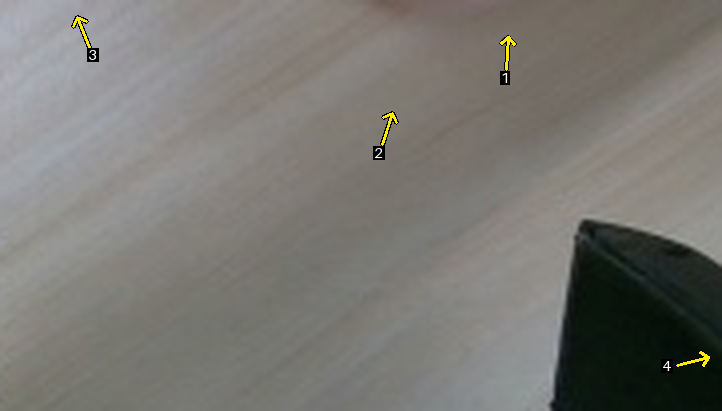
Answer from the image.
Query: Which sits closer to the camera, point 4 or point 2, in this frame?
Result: Point 4, by the look of it.
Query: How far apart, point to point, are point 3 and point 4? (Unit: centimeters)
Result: approx 12.1 cm
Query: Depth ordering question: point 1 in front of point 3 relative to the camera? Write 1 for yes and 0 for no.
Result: 0
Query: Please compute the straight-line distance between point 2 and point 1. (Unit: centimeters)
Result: My estimate is 3.1 cm.
